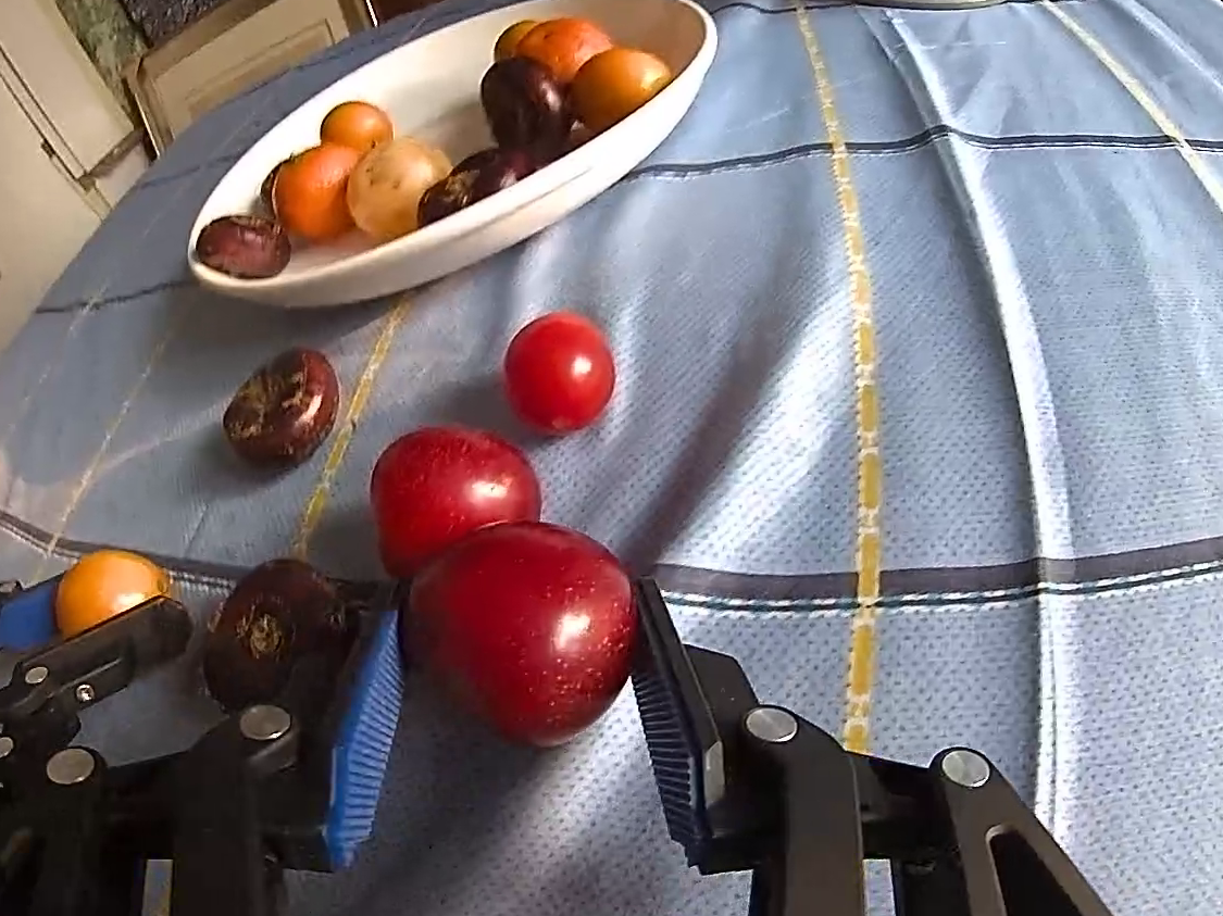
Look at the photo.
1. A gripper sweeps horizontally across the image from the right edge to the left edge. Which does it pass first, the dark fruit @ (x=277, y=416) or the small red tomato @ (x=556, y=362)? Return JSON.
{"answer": "the small red tomato"}
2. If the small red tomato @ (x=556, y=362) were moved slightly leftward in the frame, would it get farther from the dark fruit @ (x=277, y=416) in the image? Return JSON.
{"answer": "no"}
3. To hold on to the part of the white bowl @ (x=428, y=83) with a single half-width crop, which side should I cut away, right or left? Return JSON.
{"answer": "right"}
